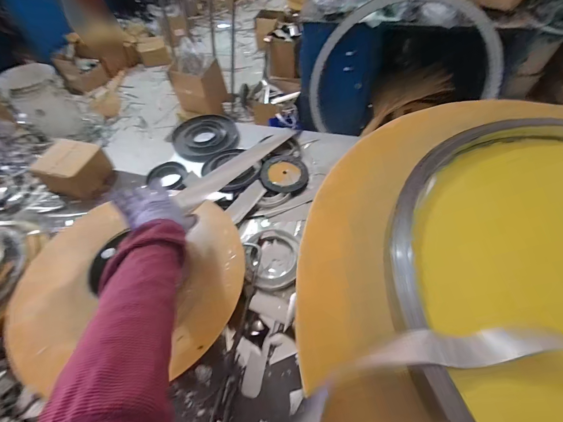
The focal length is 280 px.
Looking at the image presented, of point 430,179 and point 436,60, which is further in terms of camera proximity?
point 436,60

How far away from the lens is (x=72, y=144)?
141.6cm

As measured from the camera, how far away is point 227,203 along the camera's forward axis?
64.1 cm

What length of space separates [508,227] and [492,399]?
0.435 m

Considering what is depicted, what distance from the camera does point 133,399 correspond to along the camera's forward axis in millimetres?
201

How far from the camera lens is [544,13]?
124.9 cm

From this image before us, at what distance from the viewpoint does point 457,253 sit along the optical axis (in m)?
0.804

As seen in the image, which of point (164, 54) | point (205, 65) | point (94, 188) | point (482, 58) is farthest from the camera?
point (164, 54)

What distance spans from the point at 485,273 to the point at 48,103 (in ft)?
8.035

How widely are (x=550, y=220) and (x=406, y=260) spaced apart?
39.1 cm

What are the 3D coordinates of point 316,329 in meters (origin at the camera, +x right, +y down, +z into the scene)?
(0.056, 0.188, 0.443)

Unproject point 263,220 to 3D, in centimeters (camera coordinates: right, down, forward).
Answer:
(-4.2, 2.2, 64.5)

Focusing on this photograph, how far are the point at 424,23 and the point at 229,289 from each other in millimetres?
1492

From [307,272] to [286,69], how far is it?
6.226ft

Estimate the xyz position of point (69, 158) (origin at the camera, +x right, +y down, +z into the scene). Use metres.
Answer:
(-1.048, -0.260, 1.383)

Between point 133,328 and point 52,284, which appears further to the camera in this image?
point 52,284

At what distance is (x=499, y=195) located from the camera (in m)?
0.688

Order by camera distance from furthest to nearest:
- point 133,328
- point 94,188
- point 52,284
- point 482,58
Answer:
point 94,188 → point 482,58 → point 52,284 → point 133,328

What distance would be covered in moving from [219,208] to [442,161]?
19.72 inches

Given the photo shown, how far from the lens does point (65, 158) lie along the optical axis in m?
1.376

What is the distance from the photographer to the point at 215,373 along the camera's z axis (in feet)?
1.512

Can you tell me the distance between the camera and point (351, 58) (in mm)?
1487
